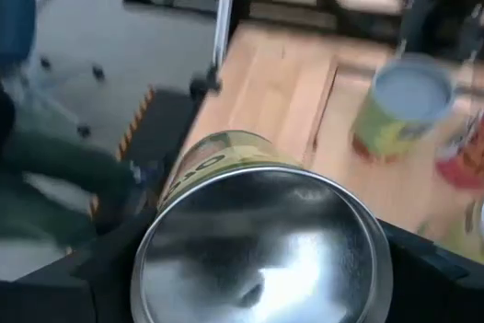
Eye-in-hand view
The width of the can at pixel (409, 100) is 2.5 inches.
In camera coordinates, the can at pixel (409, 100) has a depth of 9.6 inches.
